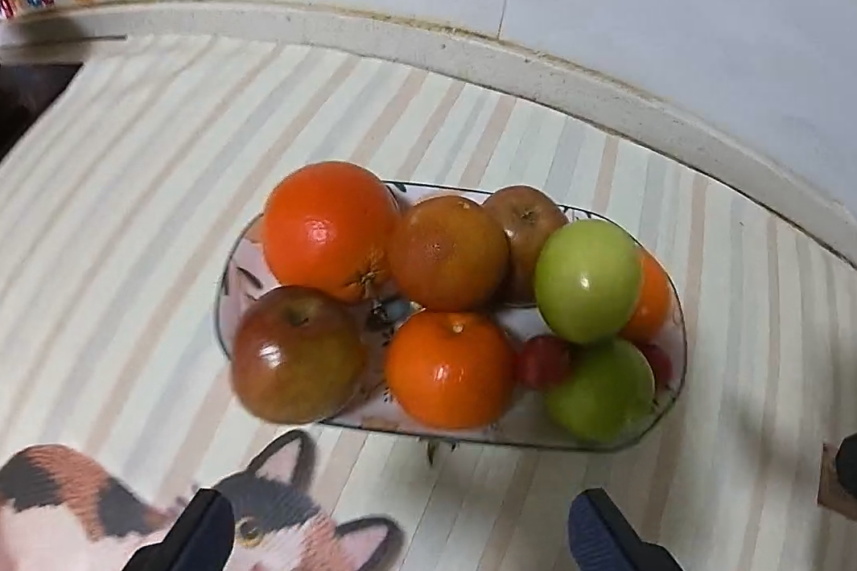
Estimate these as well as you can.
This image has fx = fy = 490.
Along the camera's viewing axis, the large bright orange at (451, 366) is 21.9 cm out.
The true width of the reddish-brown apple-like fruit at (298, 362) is 5.9 cm.
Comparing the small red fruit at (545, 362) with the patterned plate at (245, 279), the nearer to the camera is the small red fruit.
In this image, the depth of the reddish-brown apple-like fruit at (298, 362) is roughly 20.1 cm.
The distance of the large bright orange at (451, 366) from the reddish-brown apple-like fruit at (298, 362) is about 6.7 cm.
